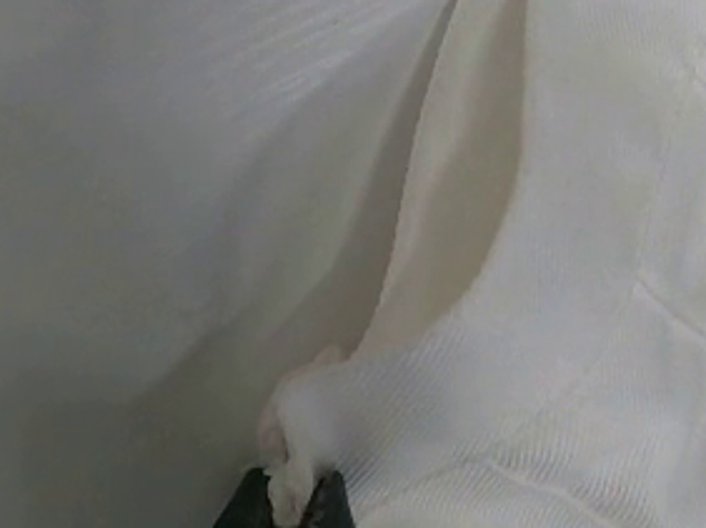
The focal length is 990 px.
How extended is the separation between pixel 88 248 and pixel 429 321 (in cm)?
5.2

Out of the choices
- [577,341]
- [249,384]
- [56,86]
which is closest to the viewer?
[56,86]

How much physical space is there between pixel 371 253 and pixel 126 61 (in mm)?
44

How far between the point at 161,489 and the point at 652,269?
9.0 centimetres

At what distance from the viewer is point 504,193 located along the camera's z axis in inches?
5.94

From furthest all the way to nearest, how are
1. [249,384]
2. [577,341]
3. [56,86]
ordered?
[577,341]
[249,384]
[56,86]

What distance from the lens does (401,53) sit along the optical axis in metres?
0.14

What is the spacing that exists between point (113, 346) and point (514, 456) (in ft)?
0.22

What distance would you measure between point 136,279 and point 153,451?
0.03 meters

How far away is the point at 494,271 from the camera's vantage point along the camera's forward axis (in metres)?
0.15

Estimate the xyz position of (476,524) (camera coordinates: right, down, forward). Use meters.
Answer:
(0.020, 0.043, 0.159)

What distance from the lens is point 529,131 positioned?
151 mm

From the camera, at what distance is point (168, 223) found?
0.13 m

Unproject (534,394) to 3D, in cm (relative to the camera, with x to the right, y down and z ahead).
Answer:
(2.9, 2.1, 15.8)

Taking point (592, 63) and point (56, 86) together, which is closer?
point (56, 86)

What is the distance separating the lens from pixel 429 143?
0.14m

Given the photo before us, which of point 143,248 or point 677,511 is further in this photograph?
point 677,511

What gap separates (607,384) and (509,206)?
0.04 m

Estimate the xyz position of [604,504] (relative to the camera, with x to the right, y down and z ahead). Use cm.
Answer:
(4.4, 4.2, 16.9)

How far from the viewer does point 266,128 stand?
0.13 m

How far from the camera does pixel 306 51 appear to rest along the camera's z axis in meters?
0.13

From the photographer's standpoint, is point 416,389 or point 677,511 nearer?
point 416,389

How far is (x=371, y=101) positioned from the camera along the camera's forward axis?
5.49 inches
